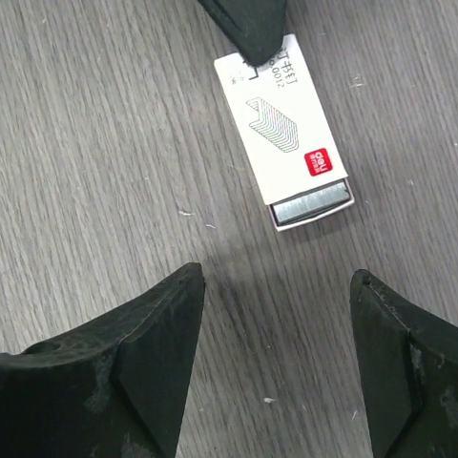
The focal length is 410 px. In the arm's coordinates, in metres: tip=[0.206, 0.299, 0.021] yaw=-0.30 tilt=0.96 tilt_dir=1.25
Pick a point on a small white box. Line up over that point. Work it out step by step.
Small white box: at (270, 93)
Spot straight below the gripper: (274, 276)
Error right in the image ~ -0.002 m
Error up in the image ~ 0.064 m
Image right, in the arm's axes = (cos(yaw), sin(yaw)) = (cos(-0.30), sin(-0.30)) = (0.955, -0.296)
Image up, in the arm's axes = (-sin(yaw), cos(yaw)) = (0.296, 0.955)
Move = error right * image right + error up * image up = -0.002 * (0.955, -0.296) + 0.064 * (0.296, 0.955) = (0.017, 0.062) m
Goal = tip + move = (0.206, 0.299) + (0.017, 0.062) = (0.223, 0.361) m
Distance to move = sqrt(0.017**2 + 0.062**2) = 0.064 m
Lined up before the move (within 0.02 m)? 0.064 >= 0.02, so no
